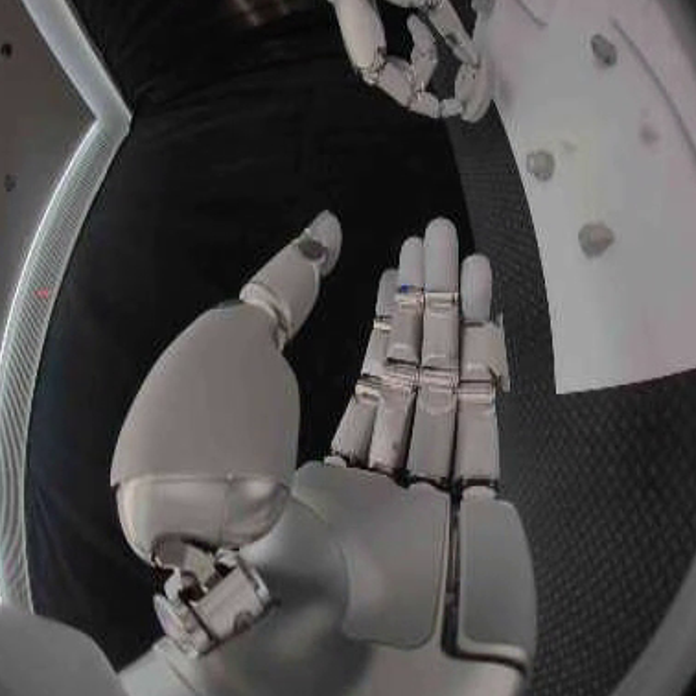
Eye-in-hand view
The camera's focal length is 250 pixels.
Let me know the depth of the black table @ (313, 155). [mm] 896 millimeters
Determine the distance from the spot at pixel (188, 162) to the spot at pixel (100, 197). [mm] 711 millimeters
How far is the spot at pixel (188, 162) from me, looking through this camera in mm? 928 millimeters
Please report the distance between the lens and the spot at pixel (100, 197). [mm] 917 millimeters
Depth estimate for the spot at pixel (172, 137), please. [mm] 999 millimeters
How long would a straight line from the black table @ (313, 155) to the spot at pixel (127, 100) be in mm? 1666 millimeters
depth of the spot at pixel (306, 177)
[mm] 868 millimeters
